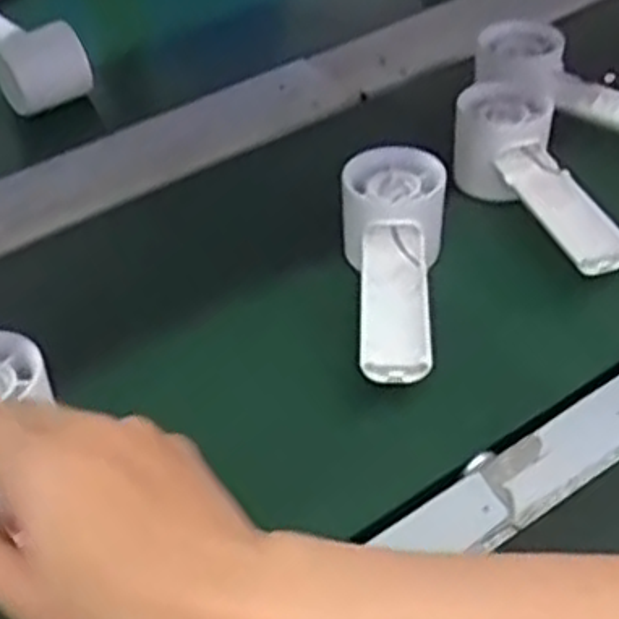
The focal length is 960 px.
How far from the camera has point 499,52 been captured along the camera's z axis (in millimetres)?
666

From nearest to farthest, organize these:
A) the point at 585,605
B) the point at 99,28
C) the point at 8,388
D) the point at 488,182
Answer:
the point at 585,605 → the point at 8,388 → the point at 488,182 → the point at 99,28

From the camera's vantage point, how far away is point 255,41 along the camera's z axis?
109.4 centimetres

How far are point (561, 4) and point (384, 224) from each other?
15.74 inches

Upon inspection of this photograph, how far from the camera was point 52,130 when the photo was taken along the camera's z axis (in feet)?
2.505

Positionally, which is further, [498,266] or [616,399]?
[498,266]

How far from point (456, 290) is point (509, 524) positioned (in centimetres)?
16.4

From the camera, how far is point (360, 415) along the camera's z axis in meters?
0.568

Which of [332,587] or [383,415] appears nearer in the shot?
[332,587]

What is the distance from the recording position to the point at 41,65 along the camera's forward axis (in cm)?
71.9

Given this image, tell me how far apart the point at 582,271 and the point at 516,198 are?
0.074 metres

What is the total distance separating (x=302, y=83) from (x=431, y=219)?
243 mm

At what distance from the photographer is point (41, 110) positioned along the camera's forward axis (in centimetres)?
73.3

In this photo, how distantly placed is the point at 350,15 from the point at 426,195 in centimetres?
56.5

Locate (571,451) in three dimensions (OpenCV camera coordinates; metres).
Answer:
(0.122, 0.066, 0.449)

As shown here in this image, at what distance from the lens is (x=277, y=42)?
43.10 inches

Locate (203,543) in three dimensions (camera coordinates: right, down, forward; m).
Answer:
(-0.033, 0.073, 0.294)

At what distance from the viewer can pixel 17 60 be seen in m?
0.715

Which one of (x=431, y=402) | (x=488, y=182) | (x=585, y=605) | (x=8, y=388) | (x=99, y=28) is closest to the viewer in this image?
(x=585, y=605)

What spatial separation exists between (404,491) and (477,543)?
146mm

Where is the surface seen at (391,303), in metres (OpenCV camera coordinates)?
(0.042, -0.003, 0.495)

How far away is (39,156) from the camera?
768 millimetres

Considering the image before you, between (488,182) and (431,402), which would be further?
(488,182)
